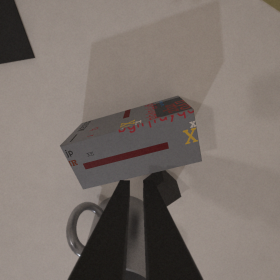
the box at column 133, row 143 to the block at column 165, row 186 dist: 0.08 metres
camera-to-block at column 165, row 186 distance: 0.20 metres
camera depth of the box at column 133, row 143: 0.14 metres
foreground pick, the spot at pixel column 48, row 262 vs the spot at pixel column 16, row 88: The spot at pixel column 16, row 88
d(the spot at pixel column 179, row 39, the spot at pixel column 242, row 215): 0.25 metres
